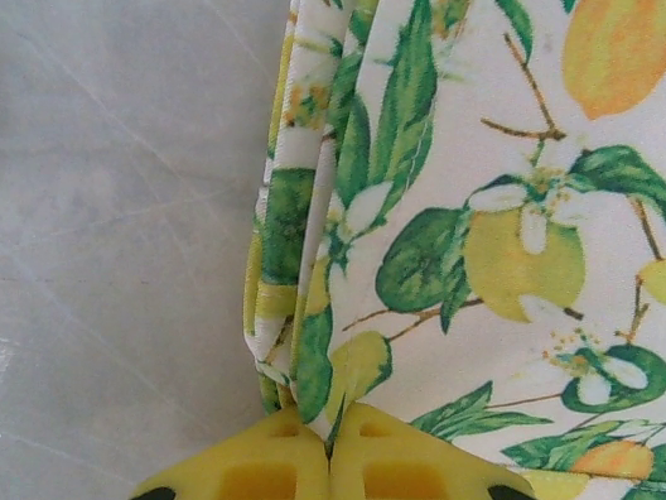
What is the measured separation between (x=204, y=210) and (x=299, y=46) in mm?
28

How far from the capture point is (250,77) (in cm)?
7.2

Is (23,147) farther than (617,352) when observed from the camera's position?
No

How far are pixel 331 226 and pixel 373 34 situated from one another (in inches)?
1.07

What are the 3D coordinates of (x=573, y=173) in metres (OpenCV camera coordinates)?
(0.040, -0.013, 0.082)

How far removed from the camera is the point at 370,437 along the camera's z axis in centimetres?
7.7

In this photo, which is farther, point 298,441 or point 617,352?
point 617,352

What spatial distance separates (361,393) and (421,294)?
2.1 cm

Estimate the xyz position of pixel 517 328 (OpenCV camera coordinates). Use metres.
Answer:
(0.034, 0.014, 0.090)

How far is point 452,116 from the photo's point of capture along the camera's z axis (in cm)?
7.5

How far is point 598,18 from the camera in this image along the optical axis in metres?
0.07

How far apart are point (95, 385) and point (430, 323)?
58mm

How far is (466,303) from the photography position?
0.09 m

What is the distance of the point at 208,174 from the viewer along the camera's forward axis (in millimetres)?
76

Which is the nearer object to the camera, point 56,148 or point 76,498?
point 56,148

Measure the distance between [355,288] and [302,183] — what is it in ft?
0.06

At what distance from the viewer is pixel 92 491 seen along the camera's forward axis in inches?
3.56

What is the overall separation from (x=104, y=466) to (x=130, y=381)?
0.061 ft

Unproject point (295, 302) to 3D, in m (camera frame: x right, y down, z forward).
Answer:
(-0.006, 0.008, 0.076)

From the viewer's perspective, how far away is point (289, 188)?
0.234ft

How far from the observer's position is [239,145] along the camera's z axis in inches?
2.95
